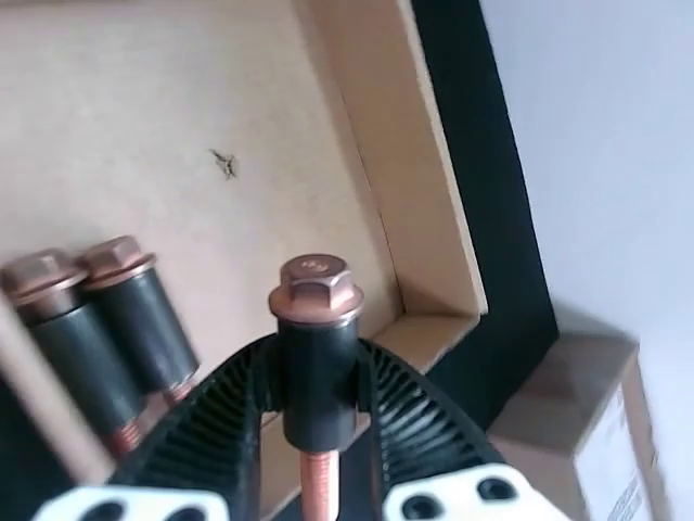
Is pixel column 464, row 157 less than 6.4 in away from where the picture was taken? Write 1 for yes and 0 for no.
0
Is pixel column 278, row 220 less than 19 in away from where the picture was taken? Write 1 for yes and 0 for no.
1
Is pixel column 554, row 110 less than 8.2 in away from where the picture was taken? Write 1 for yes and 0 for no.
0
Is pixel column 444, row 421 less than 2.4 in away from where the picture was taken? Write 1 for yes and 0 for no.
0
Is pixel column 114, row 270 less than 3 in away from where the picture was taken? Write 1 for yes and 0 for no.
0
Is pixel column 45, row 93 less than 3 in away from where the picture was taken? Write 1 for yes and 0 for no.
0
